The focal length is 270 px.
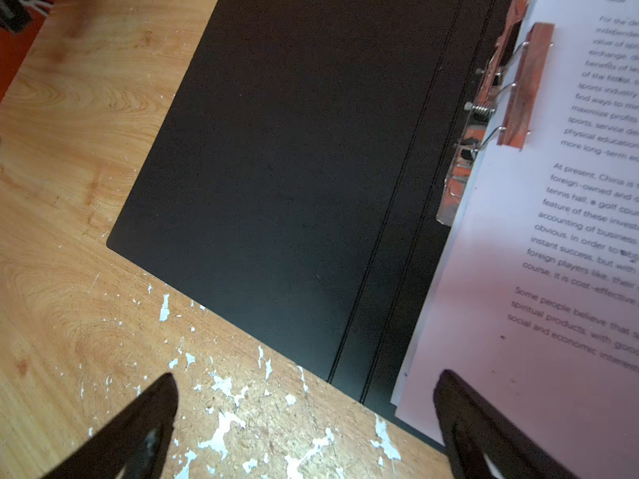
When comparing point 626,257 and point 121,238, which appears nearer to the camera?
point 626,257

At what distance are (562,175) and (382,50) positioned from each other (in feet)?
0.451

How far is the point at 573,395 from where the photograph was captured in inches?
4.90

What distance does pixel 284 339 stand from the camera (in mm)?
172

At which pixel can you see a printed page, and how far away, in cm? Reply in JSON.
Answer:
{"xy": [617, 207], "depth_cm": 13.5}

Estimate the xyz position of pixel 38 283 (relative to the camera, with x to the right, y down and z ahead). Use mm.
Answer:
(-293, 43, 268)

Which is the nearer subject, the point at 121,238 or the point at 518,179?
the point at 518,179

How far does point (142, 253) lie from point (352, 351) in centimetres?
19.2

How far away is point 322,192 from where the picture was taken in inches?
7.35

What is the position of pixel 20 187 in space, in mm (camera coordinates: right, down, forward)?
(-379, -62, 321)

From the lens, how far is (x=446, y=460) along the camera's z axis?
137 millimetres

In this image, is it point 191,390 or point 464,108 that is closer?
point 464,108

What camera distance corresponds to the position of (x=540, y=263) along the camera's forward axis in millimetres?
138

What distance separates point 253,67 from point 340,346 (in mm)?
229

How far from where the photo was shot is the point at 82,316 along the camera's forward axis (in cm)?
23.7

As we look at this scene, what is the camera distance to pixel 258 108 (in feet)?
0.728

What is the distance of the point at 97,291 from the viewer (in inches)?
9.35

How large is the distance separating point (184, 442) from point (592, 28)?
34.1 cm
